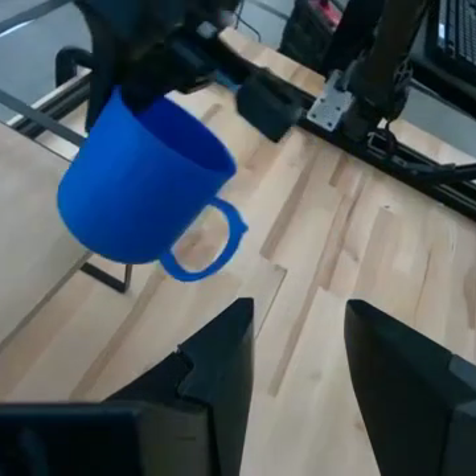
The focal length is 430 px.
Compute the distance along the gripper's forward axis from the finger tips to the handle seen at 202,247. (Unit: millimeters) 392 millimeters
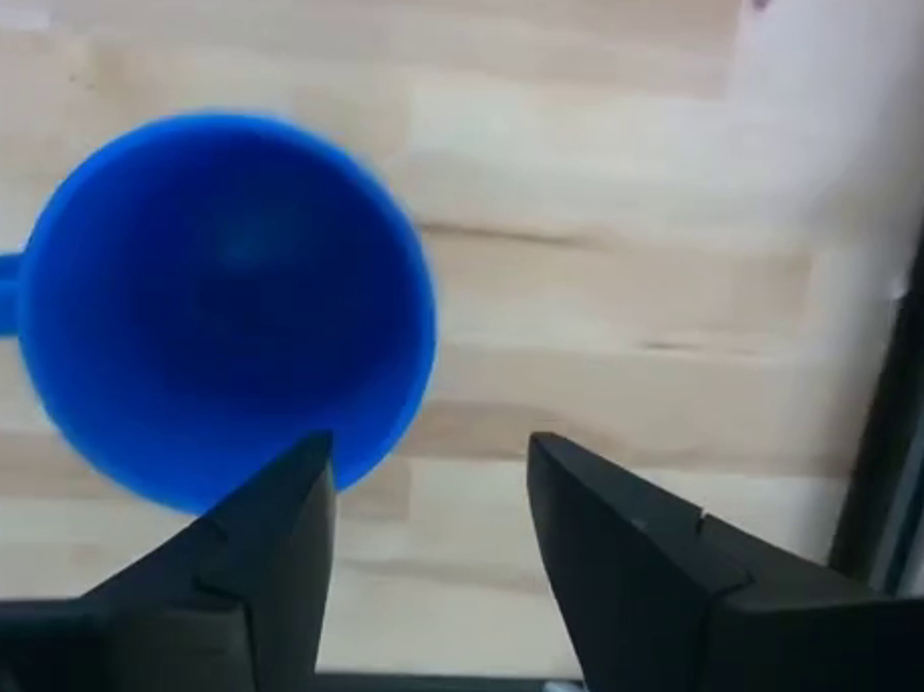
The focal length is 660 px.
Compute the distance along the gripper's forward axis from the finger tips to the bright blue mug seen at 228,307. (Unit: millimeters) 117 millimeters
